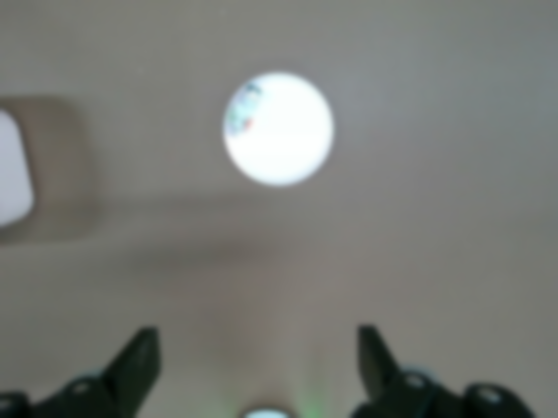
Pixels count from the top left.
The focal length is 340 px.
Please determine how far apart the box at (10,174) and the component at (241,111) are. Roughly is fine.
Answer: 389 mm
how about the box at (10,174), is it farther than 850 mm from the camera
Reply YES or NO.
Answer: NO
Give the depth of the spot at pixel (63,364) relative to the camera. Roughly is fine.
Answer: 669 mm
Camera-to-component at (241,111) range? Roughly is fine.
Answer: 543 mm
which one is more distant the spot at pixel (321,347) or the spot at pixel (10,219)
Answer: The spot at pixel (321,347)
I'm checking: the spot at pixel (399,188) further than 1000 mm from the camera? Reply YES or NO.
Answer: NO
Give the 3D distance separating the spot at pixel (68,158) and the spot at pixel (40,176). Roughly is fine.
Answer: 62 mm
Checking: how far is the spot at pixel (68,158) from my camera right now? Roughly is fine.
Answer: 590 mm
